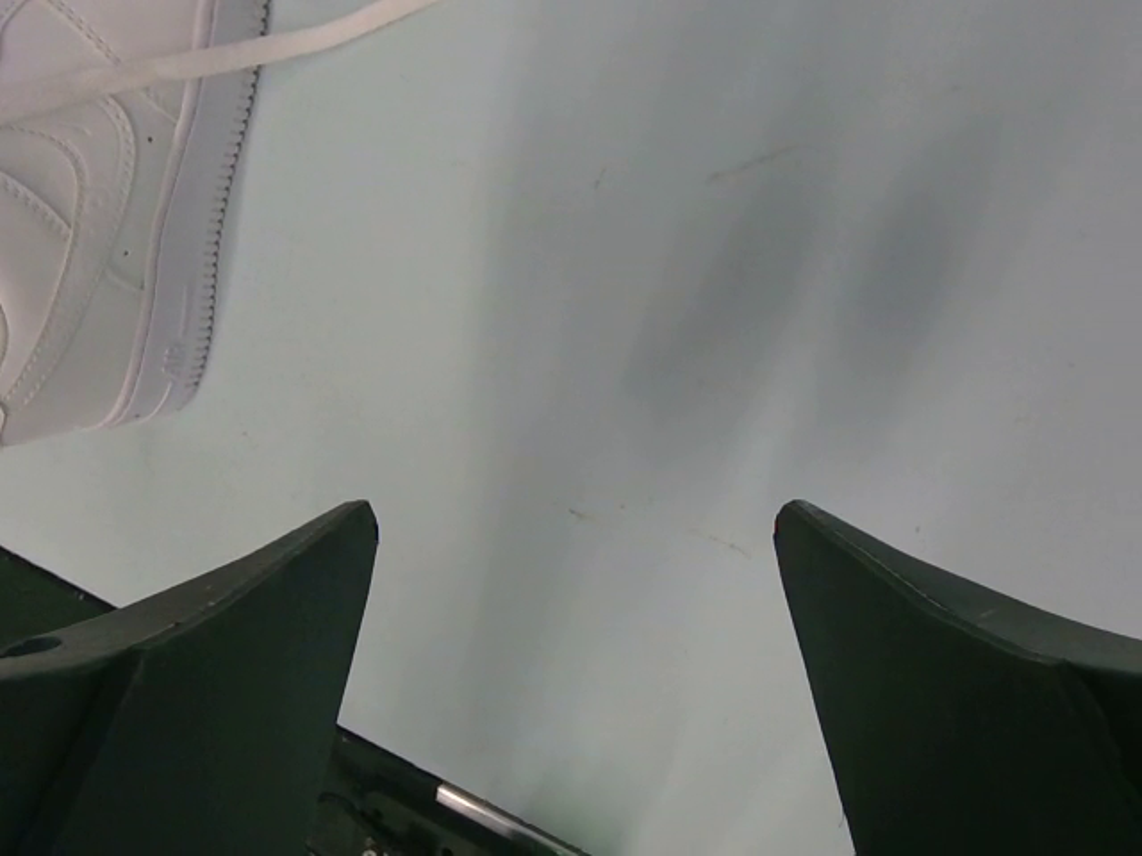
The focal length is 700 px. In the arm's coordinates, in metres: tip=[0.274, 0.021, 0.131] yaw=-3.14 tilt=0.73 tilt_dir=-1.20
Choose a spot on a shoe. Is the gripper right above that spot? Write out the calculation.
Shoe: at (125, 93)
Spot straight below the gripper: (674, 411)
Gap right in the image ~ -0.182 m
Gap up in the image ~ 0.112 m
Image right, in the arm's axes = (cos(yaw), sin(yaw)) = (cos(-3.14), sin(-3.14)) = (-1.000, -0.002)
Image up, in the arm's axes = (-sin(yaw), cos(yaw)) = (0.002, -1.000)
Move = gap right * image right + gap up * image up = -0.182 * (-1.000, -0.002) + 0.112 * (0.002, -1.000) = (0.182, -0.112) m
New position = tip + move = (0.274, 0.021) + (0.182, -0.112) = (0.456, -0.091) m
Distance to move = sqrt(0.182**2 + (-0.112)**2) = 0.214 m
Lined up (within 0.02 m)? 0.214 >= 0.02, so no
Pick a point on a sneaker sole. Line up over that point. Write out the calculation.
Sneaker sole: at (175, 325)
Spot straight below the gripper: (674, 411)
Gap right in the image ~ -0.208 m
Gap up in the image ~ 0.031 m
Image right, in the arm's axes = (cos(yaw), sin(yaw)) = (cos(-3.14), sin(-3.14)) = (-1.000, -0.002)
Image up, in the arm's axes = (-sin(yaw), cos(yaw)) = (0.002, -1.000)
Move = gap right * image right + gap up * image up = -0.208 * (-1.000, -0.002) + 0.031 * (0.002, -1.000) = (0.208, -0.031) m
New position = tip + move = (0.274, 0.021) + (0.208, -0.031) = (0.482, -0.010) m
Distance to move = sqrt(0.208**2 + (-0.031)**2) = 0.210 m
Lined up before moving (within 0.02 m)? 0.210 >= 0.02, so no
